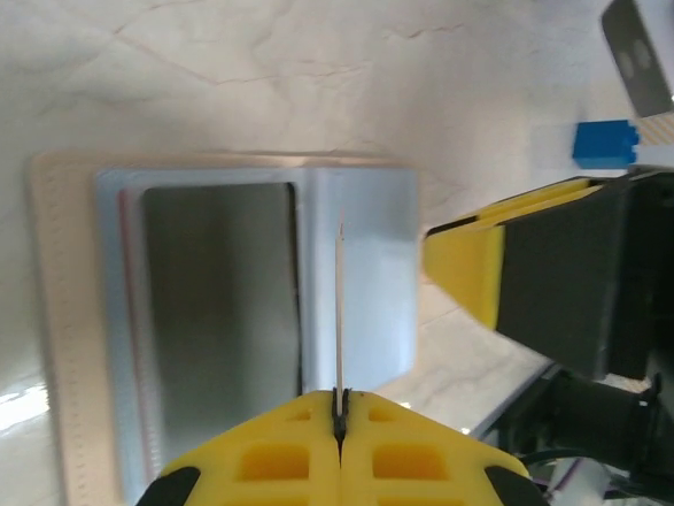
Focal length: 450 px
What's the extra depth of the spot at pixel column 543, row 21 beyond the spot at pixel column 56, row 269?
Along the optical axis, the spot at pixel column 543, row 21 is offset behind the spot at pixel column 56, row 269 by 19.5 cm.

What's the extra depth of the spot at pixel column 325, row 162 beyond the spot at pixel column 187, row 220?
Along the optical axis, the spot at pixel column 325, row 162 is offset behind the spot at pixel column 187, row 220 by 3.9 cm.

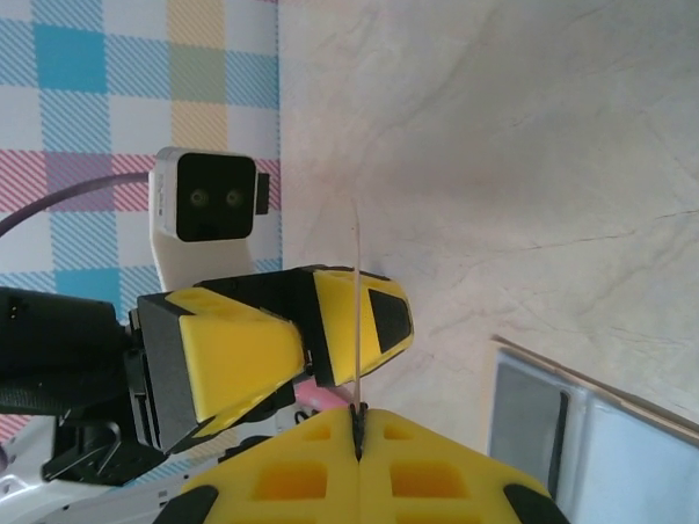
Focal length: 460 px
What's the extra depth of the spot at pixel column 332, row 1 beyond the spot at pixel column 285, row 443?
Along the optical axis, the spot at pixel column 332, row 1 is offset behind the spot at pixel column 285, row 443 by 45.6 cm.

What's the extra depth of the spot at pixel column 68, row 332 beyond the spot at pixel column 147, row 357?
Along the optical axis, the spot at pixel column 68, row 332 is offset behind the spot at pixel column 147, row 357 by 6.2 cm.

